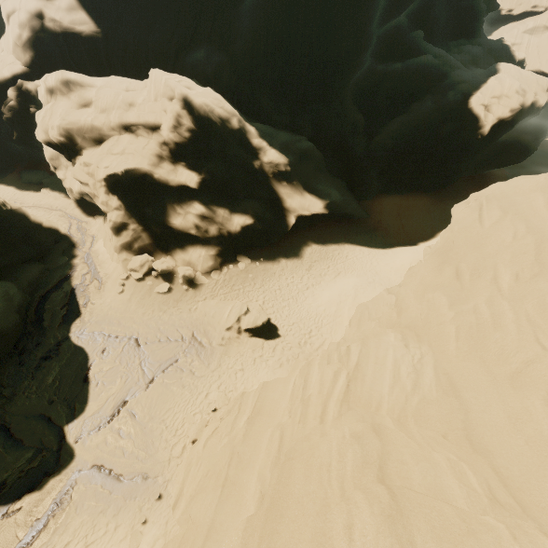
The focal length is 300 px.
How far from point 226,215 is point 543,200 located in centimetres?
1810

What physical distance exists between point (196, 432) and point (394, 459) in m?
10.0

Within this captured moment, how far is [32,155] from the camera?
3378cm

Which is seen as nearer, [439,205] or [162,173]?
[162,173]

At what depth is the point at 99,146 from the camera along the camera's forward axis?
21.3 m

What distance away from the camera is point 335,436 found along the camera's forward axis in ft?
23.0

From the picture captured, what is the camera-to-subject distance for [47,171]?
33657mm

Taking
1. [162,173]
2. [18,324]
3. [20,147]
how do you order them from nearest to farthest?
[18,324], [162,173], [20,147]

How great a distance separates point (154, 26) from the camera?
1105 inches

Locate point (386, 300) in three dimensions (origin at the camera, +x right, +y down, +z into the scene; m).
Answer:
(6.95, 1.64, 18.74)

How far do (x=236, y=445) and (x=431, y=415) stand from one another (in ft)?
23.0

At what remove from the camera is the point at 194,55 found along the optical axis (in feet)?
92.7

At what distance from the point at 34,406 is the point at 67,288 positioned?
858 cm

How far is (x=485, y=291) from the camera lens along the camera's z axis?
1079cm

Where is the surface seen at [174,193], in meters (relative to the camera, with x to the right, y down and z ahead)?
(-7.35, -5.95, 21.78)

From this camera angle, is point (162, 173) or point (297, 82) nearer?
point (162, 173)

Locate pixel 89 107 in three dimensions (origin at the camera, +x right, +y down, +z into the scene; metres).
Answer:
(-13.66, -12.32, 21.68)

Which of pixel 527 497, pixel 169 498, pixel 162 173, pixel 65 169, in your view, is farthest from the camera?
pixel 65 169

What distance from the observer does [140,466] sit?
12.7 meters

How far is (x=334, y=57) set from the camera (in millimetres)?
29019

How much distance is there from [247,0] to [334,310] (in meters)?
29.9

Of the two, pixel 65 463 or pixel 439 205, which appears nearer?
pixel 65 463

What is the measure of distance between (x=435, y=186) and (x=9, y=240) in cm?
3663
